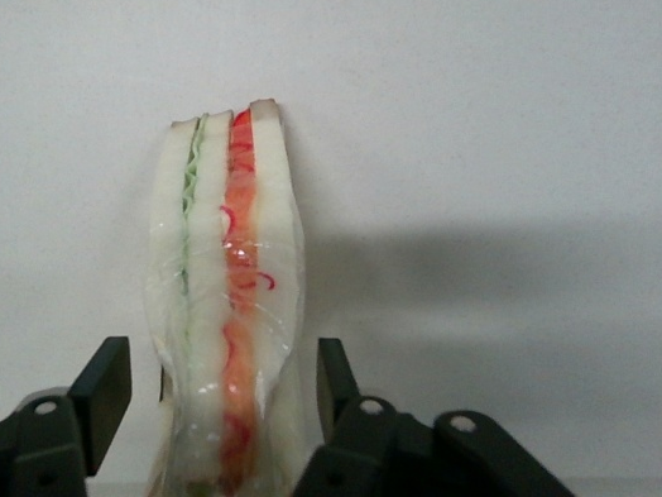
The tray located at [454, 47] — how much sideways and how much up or down to line up? (Unit: cm) Reply in plain English.
=> For a straight-on approach to the tray, shift the end effector 9.2 centimeters right and 10.7 centimeters up.
If the hand keeps moving straight where it points, how far until the fingertips are level with the tray? (Unit: cm) Reply in plain English.
=> The approach depth from the fingertips to the tray is about 5.6 centimeters.
